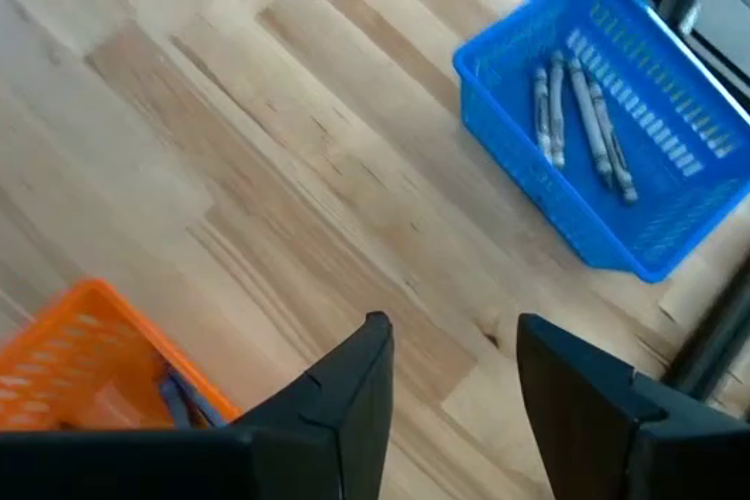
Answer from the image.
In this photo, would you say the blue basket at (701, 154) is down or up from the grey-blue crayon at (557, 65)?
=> Down
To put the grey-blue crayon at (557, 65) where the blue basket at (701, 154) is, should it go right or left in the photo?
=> Right
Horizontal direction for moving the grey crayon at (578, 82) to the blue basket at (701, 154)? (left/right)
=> Right
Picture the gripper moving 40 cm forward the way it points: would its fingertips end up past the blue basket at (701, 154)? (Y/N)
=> Y
